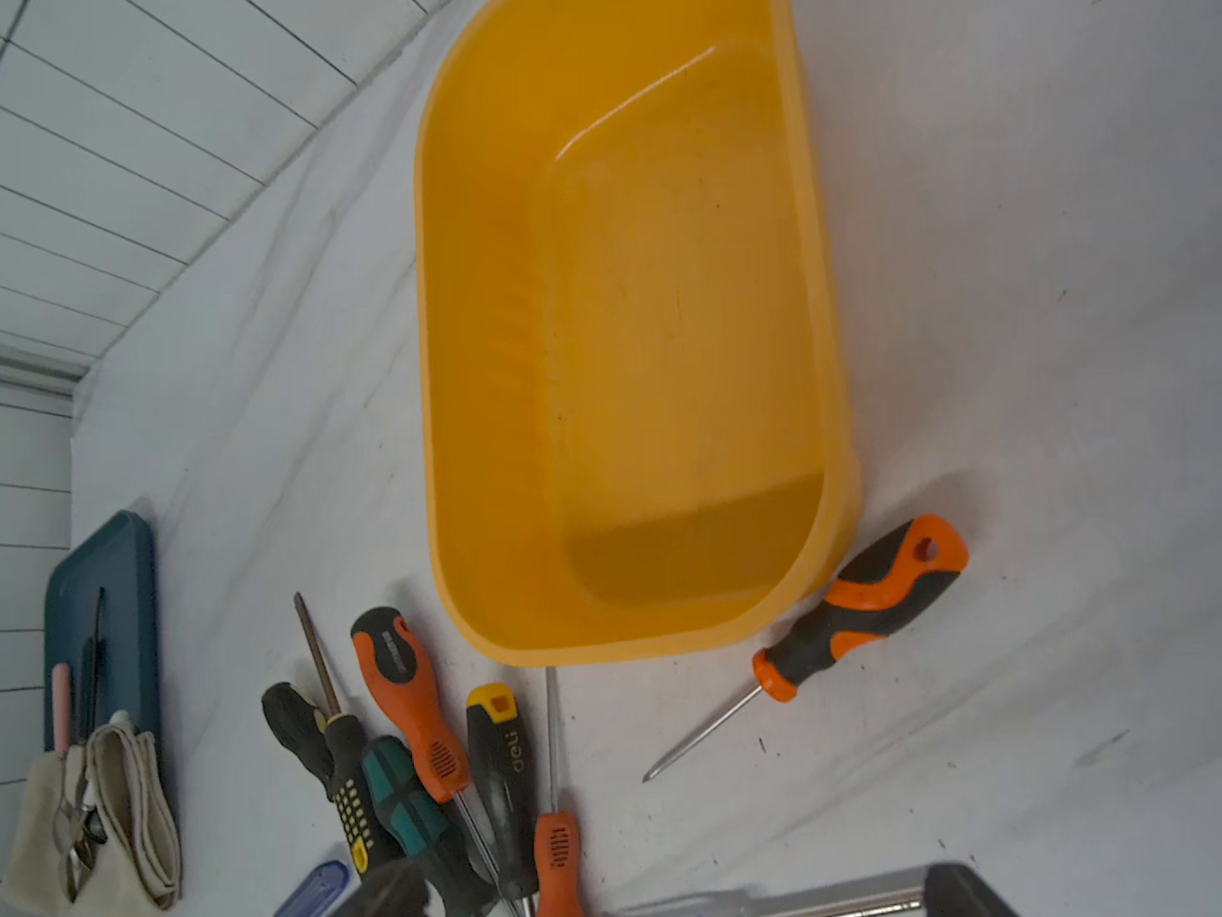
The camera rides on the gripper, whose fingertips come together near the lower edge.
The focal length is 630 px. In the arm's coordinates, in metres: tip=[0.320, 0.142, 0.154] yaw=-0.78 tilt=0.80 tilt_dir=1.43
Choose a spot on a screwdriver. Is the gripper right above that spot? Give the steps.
Screwdriver: pixel (888, 584)
Going straight down, the gripper lands at: (892, 759)
Offset right in the picture ≈ 0.007 m
Offset up in the picture ≈ 0.052 m
Picture right, in the arm's axes = (cos(yaw), sin(yaw)) = (cos(-0.78), sin(-0.78)) = (0.711, -0.703)
Picture up, in the arm's axes = (-sin(yaw), cos(yaw)) = (0.703, 0.711)
Move = offset right × picture right + offset up × picture up = 0.007 × (0.711, -0.703) + 0.052 × (0.703, 0.711) = (0.042, 0.032) m
Target = tip + move = (0.320, 0.142) + (0.042, 0.032) = (0.362, 0.174) m
Distance to move = √(0.042² + 0.032²) = 0.053 m
Lined up (within 0.02 m)? 0.053 ≥ 0.02, so no
